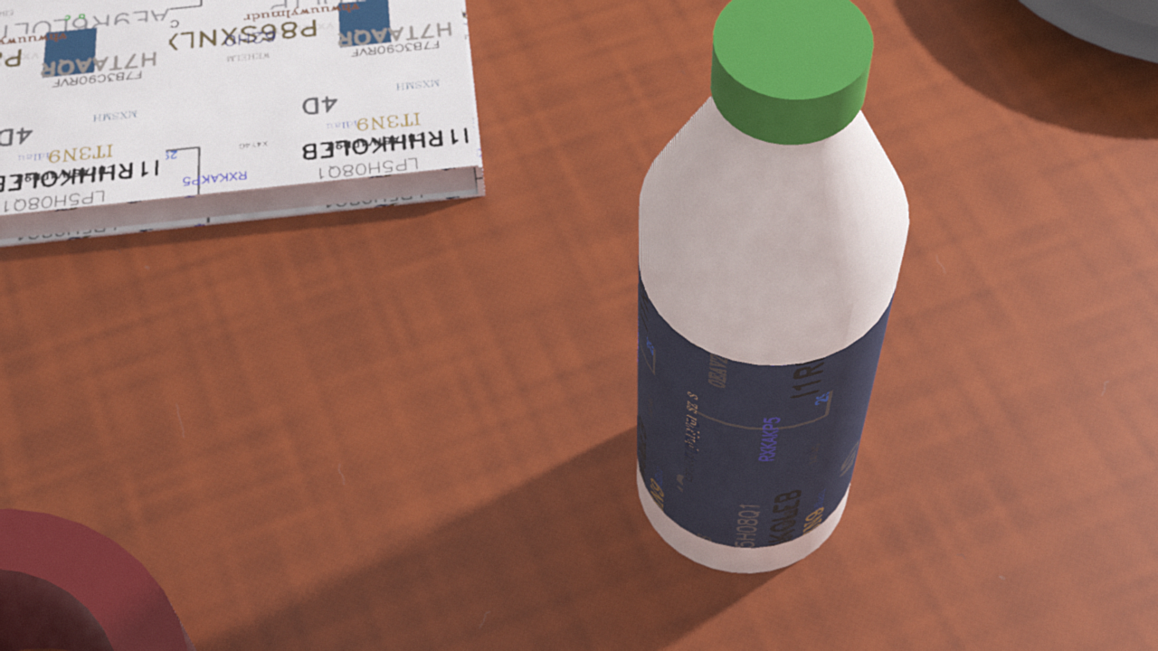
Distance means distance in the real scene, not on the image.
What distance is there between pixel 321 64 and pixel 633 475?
6.65 inches

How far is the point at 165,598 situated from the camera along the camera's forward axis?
1.282 ft

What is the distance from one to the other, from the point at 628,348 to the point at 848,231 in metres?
0.154

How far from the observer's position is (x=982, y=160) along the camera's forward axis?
1.699 feet

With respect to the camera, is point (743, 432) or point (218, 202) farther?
point (218, 202)

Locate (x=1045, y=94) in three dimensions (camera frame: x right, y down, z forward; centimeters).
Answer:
(14.7, -7.3, 53.2)

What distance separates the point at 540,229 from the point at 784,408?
0.154m

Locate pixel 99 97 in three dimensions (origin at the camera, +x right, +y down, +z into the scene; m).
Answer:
(-0.148, -0.071, 0.521)

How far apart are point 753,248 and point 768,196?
0.47 inches

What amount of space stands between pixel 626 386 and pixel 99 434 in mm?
149

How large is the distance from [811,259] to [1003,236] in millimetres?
184

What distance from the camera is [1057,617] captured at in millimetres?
434

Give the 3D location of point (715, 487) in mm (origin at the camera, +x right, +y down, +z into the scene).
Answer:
(33, 39, 407)

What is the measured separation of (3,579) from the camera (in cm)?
40.1

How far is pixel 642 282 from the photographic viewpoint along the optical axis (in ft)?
1.215

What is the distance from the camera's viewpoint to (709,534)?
429 mm

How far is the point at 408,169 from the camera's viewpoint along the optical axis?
0.502 metres

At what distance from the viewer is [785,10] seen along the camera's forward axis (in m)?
0.320

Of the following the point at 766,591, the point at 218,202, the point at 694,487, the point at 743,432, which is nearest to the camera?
the point at 743,432

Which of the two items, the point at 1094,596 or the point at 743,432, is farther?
the point at 1094,596

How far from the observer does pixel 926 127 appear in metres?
0.526

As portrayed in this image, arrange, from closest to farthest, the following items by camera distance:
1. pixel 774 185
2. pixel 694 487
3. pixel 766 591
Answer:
1. pixel 774 185
2. pixel 694 487
3. pixel 766 591
